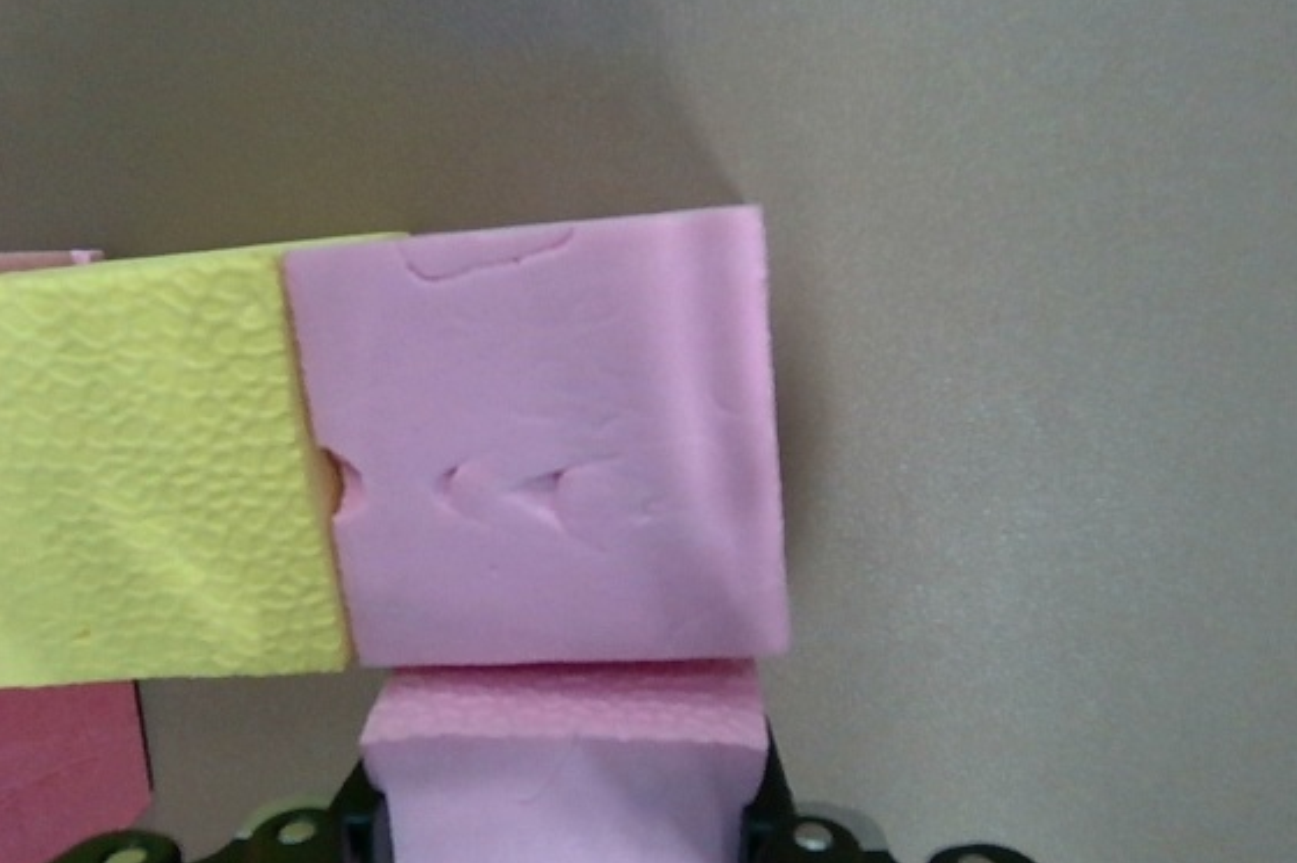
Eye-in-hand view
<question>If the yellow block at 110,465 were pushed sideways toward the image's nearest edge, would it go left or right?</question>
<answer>Left.</answer>
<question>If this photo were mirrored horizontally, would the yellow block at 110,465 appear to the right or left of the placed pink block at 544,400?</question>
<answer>Right.</answer>
